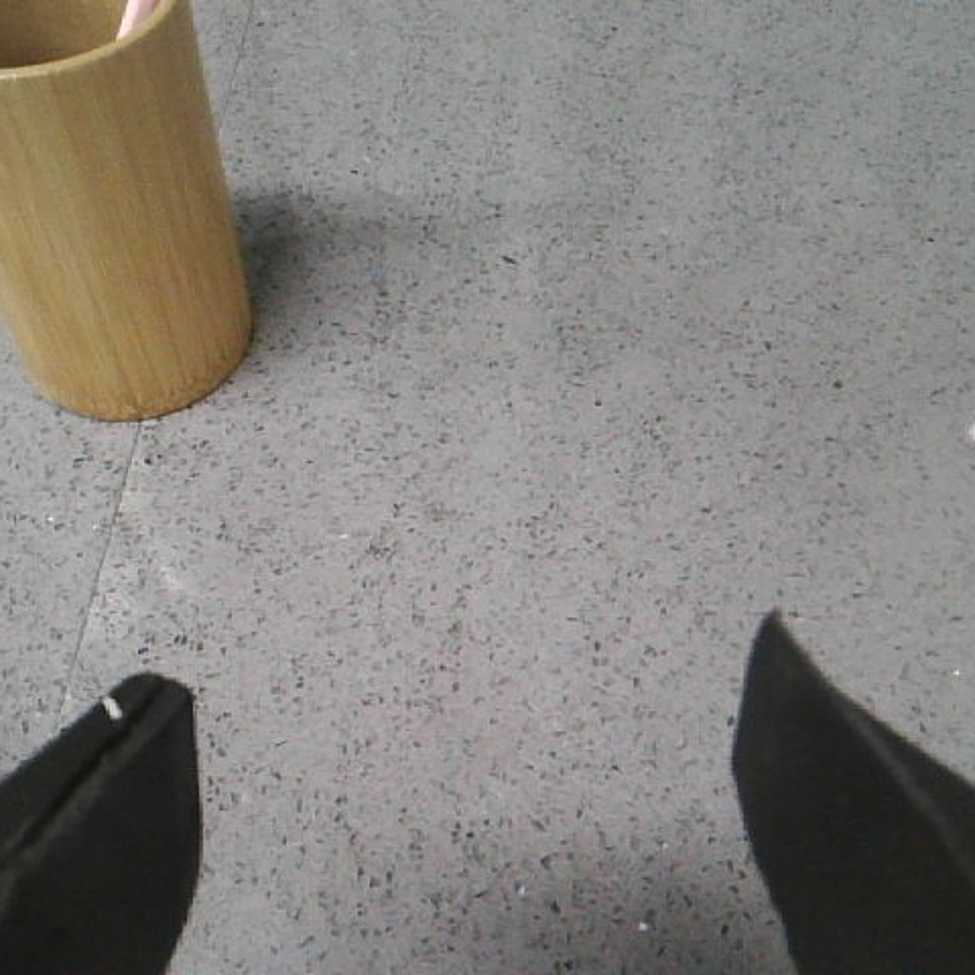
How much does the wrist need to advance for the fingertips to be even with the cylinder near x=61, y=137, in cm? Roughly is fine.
Around 16 cm.
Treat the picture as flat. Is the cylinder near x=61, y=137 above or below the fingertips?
Above.
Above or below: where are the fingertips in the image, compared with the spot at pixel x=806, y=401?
Below.
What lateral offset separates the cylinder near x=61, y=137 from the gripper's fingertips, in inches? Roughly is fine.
Left: 4 in.
